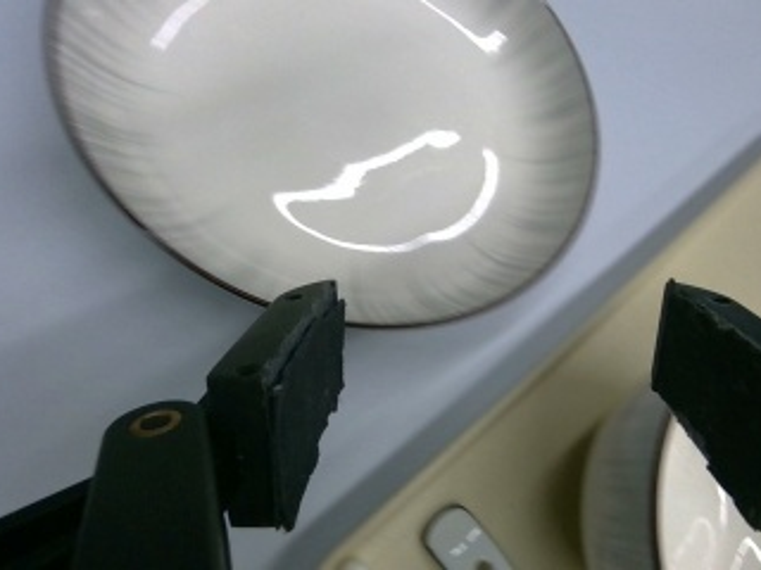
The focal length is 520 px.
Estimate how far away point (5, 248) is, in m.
0.148
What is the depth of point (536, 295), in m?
0.214
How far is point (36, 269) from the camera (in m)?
0.150
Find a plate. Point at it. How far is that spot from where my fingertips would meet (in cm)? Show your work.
Where the fingertips would meet: at (498, 319), depth ≈ 11.4 cm
Plate: at (329, 138), depth ≈ 18.9 cm
Forward = object depth - fingertip depth = 18.9 - 11.4 = 7.5 cm
Right of the fingertips ≈ -5.5 cm
Down from the fingertips ≈ -6.1 cm
Total distance = sqrt(forward^2 + right^2 + down^2) = sqrt(7.5^2 + (-5.5)^2 + (-6.1)^2) = 11.1 cm
